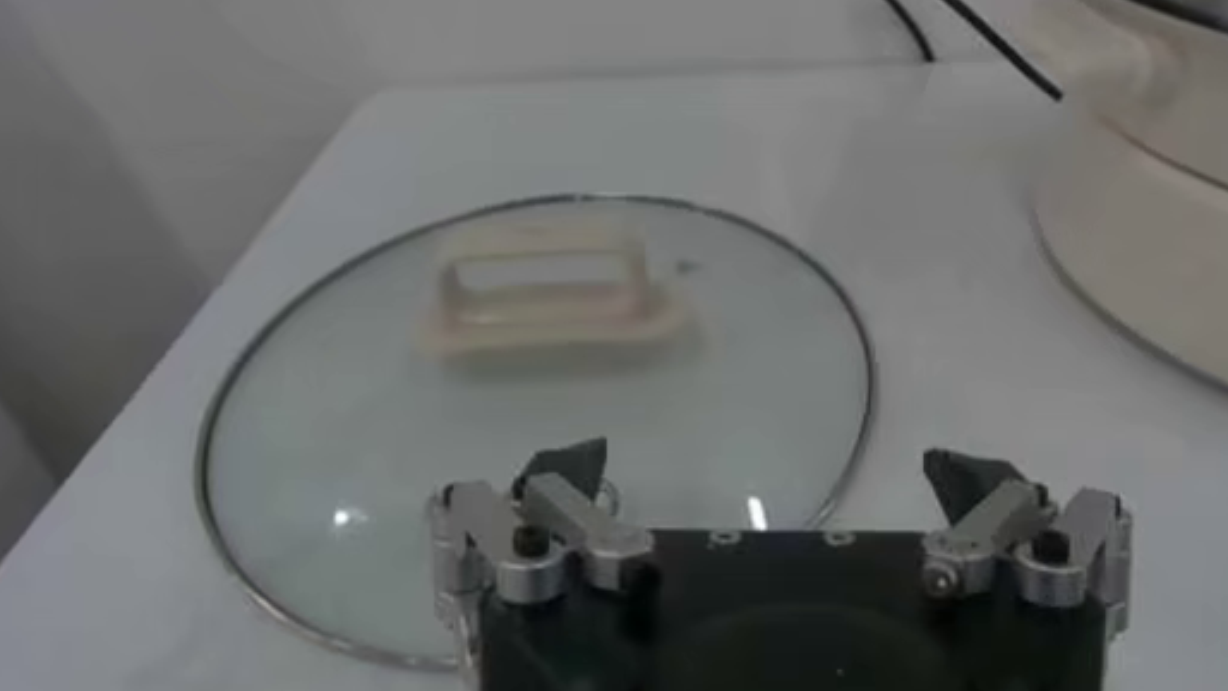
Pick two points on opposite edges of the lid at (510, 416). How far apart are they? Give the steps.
Actual span: about 27.6 cm
Edge pixels: (211, 533), (839, 289)
Span in pixels = sqrt((839 - 211)^2 + (533 - 289)^2) = 674 px
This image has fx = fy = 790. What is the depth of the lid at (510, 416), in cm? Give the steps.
Depth = focal length * actual span / span in pixels = 790 * 27.6 / 674 = 32.4 cm
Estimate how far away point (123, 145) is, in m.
0.606
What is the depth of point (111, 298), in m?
0.680
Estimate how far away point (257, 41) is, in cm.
57.6
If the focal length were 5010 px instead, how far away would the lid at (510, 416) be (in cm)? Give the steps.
Depth = focal length * actual span / span in pixels = 5010 * 27.6 / 674 = 205.2 cm
